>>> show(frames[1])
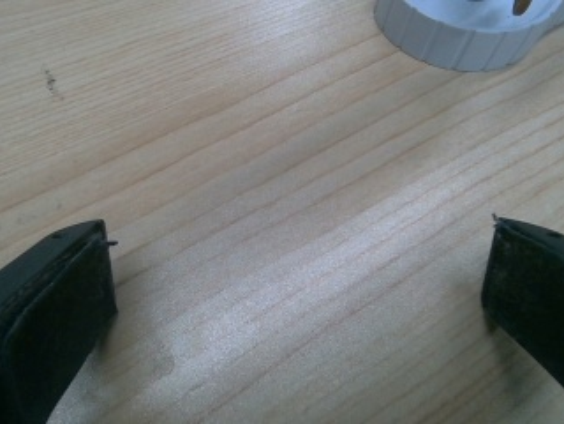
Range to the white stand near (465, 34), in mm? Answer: 123
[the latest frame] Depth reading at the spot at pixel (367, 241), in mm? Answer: 103
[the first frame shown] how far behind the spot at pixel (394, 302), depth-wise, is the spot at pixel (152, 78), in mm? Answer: 29
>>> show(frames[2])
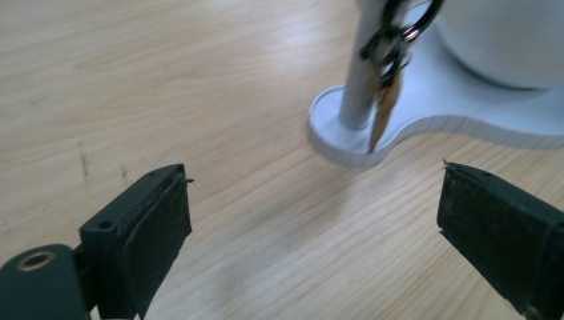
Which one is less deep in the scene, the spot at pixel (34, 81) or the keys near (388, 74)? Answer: keys near (388, 74)
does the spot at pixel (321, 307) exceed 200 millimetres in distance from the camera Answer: no
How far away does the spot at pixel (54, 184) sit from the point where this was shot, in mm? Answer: 169
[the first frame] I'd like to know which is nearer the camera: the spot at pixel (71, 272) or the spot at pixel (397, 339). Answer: spot at pixel (71, 272)
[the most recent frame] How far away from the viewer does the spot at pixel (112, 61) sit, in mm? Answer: 229
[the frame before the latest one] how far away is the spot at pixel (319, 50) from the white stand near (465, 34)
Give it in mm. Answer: 46
